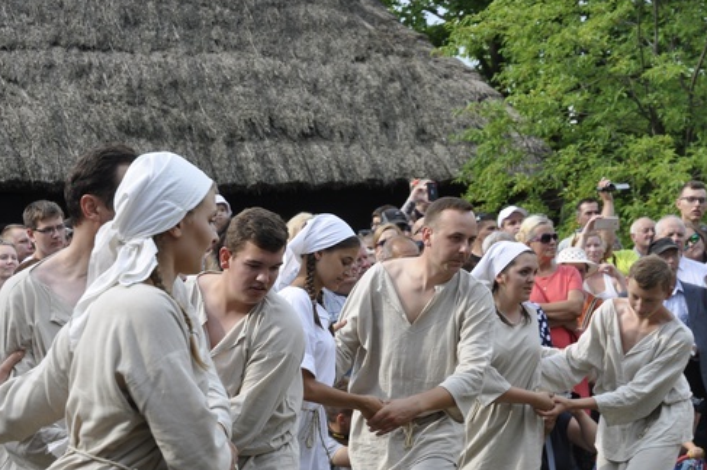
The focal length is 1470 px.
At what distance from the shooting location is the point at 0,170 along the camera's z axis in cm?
1600

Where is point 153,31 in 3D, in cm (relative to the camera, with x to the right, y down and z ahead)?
(-252, -257, 1860)

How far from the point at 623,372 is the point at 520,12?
7116 mm

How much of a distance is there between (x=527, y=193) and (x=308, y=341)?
10244mm

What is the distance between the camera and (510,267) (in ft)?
27.3

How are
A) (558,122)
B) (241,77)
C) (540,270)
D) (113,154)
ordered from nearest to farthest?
1. (113,154)
2. (540,270)
3. (558,122)
4. (241,77)

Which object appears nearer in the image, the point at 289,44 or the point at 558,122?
the point at 558,122

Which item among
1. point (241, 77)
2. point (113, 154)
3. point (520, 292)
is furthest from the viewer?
point (241, 77)

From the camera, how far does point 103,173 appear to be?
16.7 ft

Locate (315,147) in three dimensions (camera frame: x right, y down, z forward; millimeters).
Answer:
(-460, -1068, 17948)

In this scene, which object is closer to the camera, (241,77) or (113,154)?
(113,154)

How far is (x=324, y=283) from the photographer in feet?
22.8

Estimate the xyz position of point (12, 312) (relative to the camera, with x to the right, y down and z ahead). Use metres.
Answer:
(-1.20, 0.27, 5.15)

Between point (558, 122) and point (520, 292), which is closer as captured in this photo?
point (520, 292)

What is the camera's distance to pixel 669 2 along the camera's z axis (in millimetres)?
15487

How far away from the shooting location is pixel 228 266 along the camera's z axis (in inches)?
241

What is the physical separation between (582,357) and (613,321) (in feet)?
1.00

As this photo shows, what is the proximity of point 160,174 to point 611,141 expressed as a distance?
11567 mm

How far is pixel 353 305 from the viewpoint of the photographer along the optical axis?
7.38 m

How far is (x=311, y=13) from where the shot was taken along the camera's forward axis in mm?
19918

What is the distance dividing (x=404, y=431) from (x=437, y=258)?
2.83 ft

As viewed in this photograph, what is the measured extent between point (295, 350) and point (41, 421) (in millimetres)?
1830

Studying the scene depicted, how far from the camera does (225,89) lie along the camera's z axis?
717 inches
